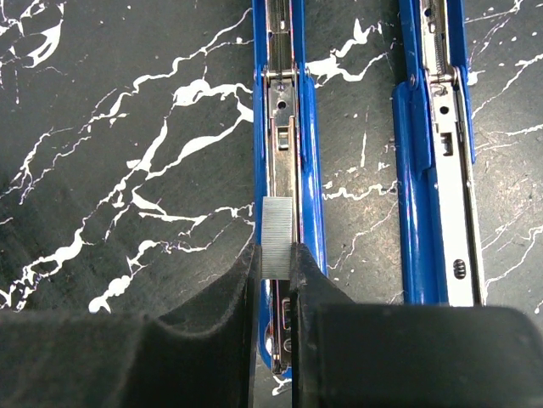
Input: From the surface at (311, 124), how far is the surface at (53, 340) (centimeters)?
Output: About 15.8 cm.
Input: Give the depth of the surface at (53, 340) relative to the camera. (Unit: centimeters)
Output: About 3.3 cm.
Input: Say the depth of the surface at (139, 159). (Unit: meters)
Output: About 0.204 m.
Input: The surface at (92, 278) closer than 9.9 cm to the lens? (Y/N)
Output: N.
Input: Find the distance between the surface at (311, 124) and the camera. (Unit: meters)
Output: About 0.178 m.
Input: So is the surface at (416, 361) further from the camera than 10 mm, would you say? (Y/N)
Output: Y.
